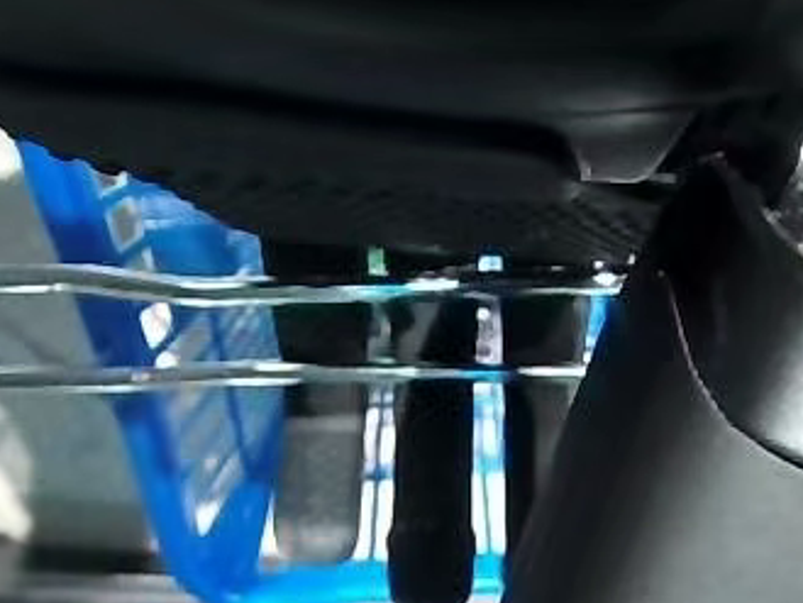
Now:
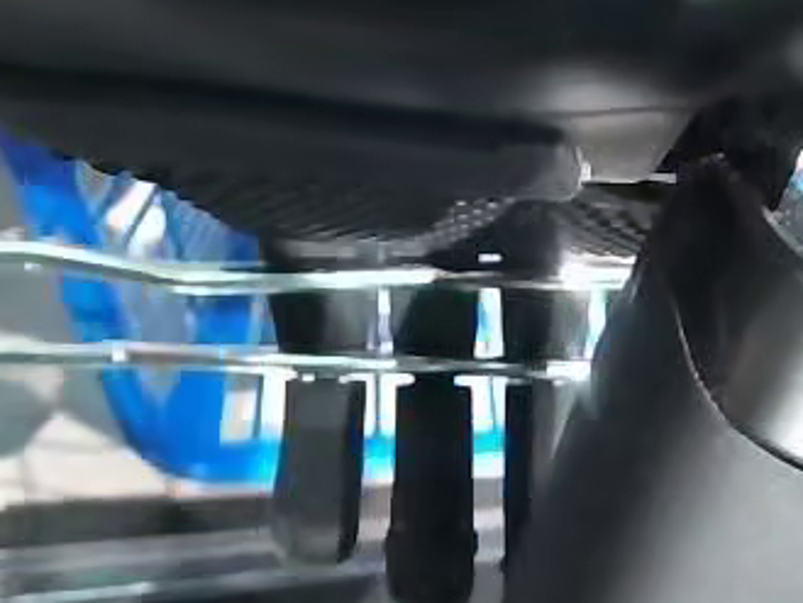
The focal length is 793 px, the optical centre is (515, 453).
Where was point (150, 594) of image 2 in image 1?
out of view
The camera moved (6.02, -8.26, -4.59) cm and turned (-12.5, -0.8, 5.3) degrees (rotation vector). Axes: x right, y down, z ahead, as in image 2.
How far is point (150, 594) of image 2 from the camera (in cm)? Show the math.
Match in image 1: out of view, so can't triangulate
Estimated depth ≈ 64.0 cm
